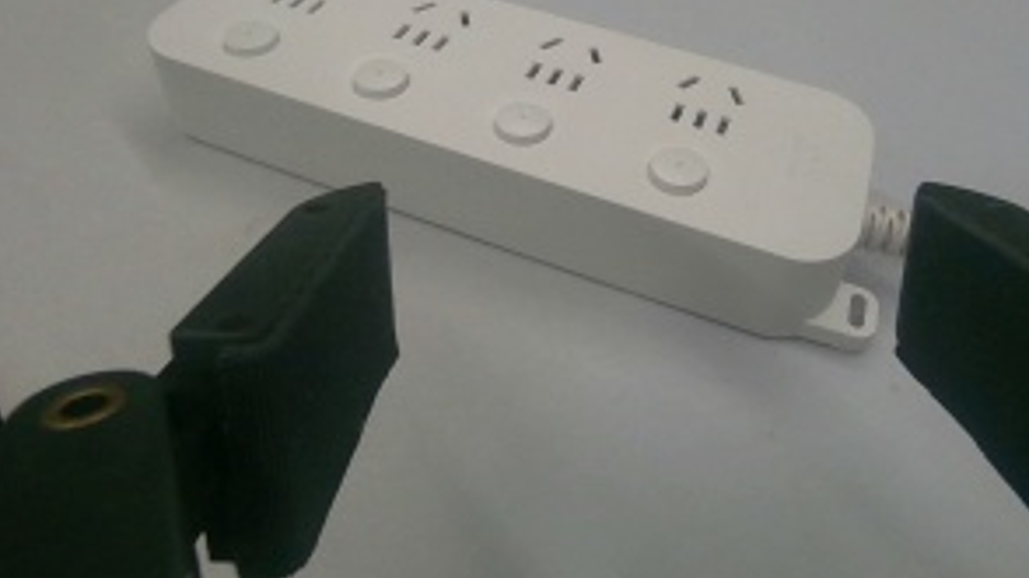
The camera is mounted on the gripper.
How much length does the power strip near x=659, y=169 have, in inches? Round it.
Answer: It measures roughly 8 in.
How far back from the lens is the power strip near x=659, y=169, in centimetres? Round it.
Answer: Its depth is about 19 cm.
